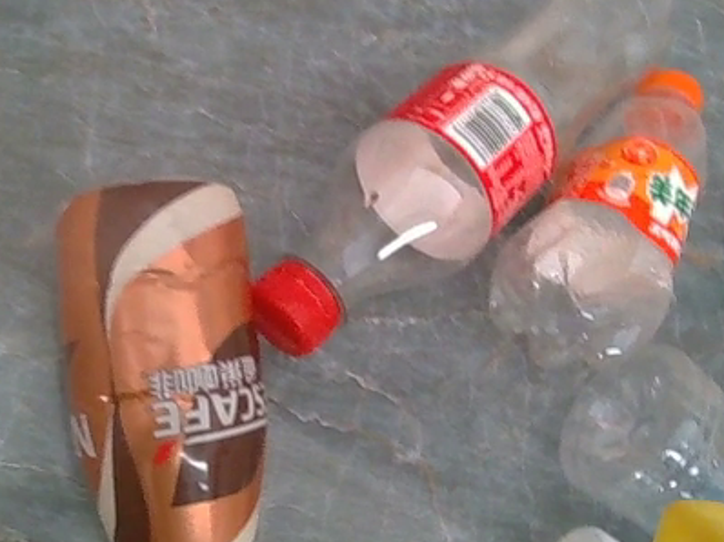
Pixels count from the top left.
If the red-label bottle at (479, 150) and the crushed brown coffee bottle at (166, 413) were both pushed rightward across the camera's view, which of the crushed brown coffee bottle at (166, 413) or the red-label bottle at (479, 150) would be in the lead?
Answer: the red-label bottle
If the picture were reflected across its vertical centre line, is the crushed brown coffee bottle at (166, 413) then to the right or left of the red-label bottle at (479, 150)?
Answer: right
